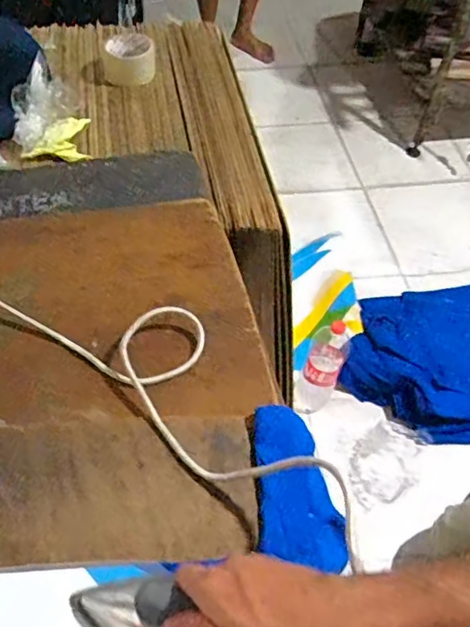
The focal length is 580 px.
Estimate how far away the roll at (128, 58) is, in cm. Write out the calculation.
Edges: (129, 30), (129, 86)
Physical size ≈ 9.8 cm
Size in pixels = 86 − 30 = 56 px
Depth = focal length × physical size ÷ size in pixels = 580 × 9.8 ÷ 56 = 101.5 cm
